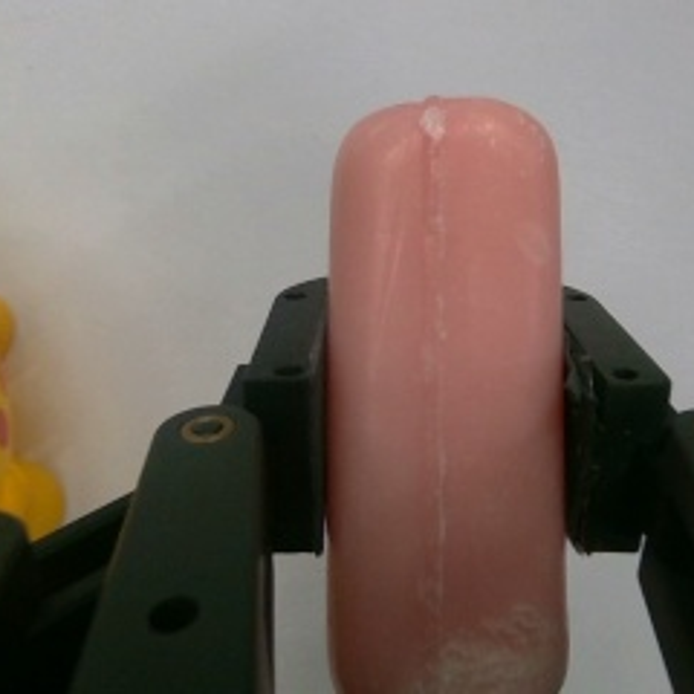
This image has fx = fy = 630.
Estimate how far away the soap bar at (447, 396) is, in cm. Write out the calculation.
Physical size ≈ 3.0 cm
Edges: (328, 396), (562, 396)
Size in pixels = 562 - 328 = 234 px
Depth = focal length × physical size / size in pixels = 630 × 3.0 / 234 = 8.1 cm
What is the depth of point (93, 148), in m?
0.221
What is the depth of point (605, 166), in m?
0.228
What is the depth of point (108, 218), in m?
0.215
